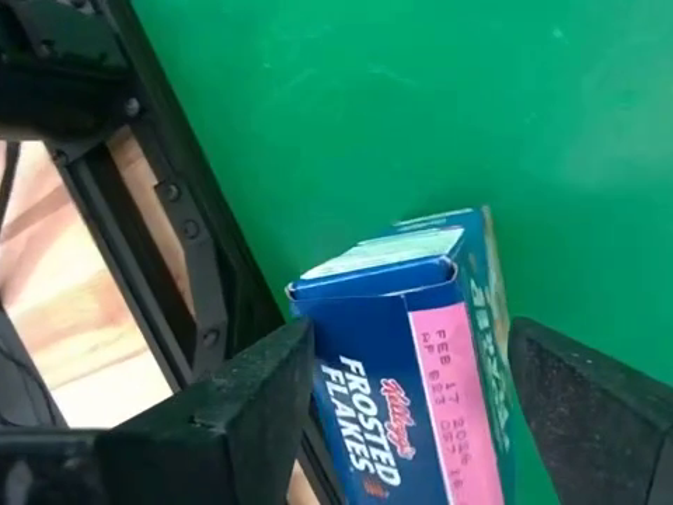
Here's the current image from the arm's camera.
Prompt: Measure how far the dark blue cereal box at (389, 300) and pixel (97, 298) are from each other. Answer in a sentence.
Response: I'd say 24.3 cm.

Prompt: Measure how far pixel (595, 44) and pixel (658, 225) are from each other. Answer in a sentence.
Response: I'd say 7.7 cm.

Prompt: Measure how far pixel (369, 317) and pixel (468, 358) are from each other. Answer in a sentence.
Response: I'd say 2.2 cm.

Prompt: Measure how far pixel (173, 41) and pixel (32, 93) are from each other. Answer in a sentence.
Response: I'd say 6.7 cm.

